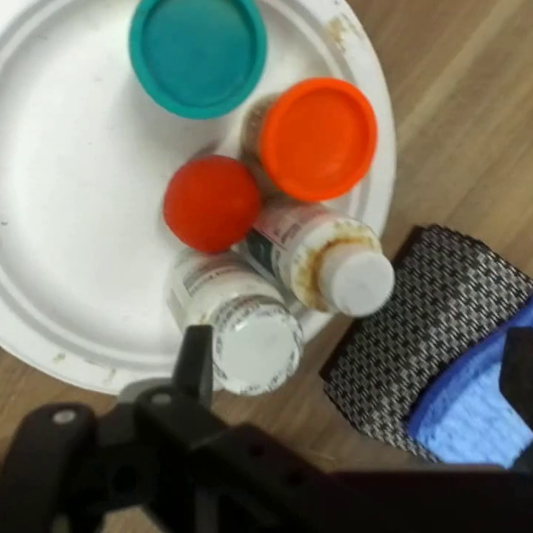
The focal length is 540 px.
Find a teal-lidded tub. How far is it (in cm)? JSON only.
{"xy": [199, 55], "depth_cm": 19.9}
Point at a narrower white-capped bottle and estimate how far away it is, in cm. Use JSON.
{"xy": [332, 260], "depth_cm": 20.5}
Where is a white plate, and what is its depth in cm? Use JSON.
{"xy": [62, 186], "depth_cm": 24.8}
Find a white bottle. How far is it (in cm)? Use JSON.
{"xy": [255, 343], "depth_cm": 21.0}
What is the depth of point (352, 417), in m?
0.287
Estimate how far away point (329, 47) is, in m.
0.247
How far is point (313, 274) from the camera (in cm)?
21.4
